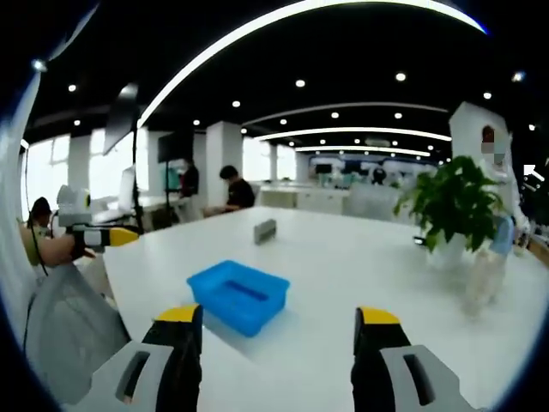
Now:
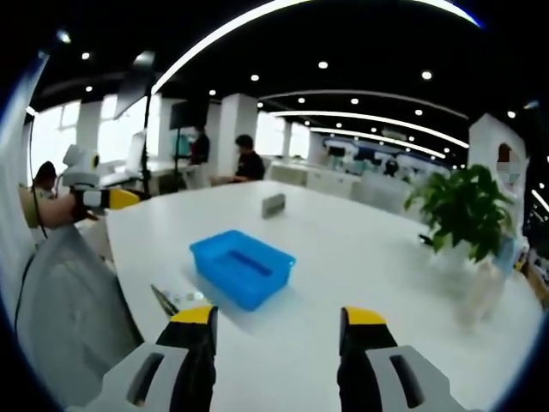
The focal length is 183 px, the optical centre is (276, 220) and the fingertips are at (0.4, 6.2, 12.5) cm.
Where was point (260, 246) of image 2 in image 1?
[255, 274]
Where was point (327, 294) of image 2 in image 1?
[325, 310]
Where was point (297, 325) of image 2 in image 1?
[297, 345]
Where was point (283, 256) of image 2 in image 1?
[278, 280]
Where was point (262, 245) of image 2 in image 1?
[257, 272]
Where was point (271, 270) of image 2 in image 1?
[267, 296]
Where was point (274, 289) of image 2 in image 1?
[272, 314]
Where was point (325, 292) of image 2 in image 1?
[323, 309]
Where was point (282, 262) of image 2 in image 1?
[278, 286]
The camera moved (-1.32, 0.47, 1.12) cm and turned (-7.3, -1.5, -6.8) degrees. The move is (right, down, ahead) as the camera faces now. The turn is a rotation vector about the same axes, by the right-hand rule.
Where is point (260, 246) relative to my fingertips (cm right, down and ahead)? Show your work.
Same point in image 1: (255, 274)
Lens distortion: small
Corrected for the turn = (255, 274) rotated by (7.3, 1.5, 6.8) degrees = (256, 247)
Parallax in x = 256 - 260 = -4 px, too small to triangulate
Depth by eye ~ 35.8 cm
Right of the camera ~ -3.3 cm
Down from the camera ~ 5.3 cm
From the fingertips = (right, down, depth) - fingertips = (-3.3, 5.3, 35.8) - (0.4, 6.2, 12.5) = (-3.7, -0.9, 23.3) cm
Would closing now pinch that exact spot? no
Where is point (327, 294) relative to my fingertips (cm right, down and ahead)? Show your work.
Same point in image 1: (325, 310)
Lens distortion: too large to triangulate
Depth by eye ~ 31.0 cm
Right of the camera ~ 9.3 cm
Down from the camera ~ 13.8 cm
From the fingertips = (right, down, depth) - fingertips = (9.3, 13.8, 31.0) - (0.4, 6.2, 12.5) = (8.9, 7.6, 18.5) cm
Would closing now pinch that exact spot? no
